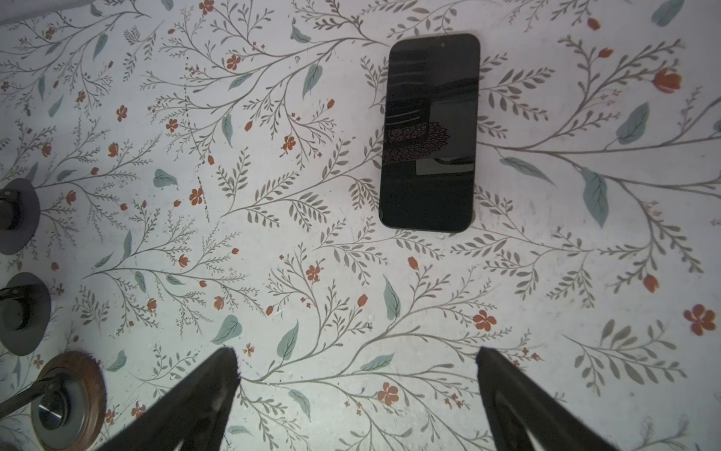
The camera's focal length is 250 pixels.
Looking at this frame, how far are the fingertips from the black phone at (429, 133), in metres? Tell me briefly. Approximately 0.169 m.
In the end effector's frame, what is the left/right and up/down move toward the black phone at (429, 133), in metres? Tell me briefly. Move 0.056 m right and 0.056 m up.
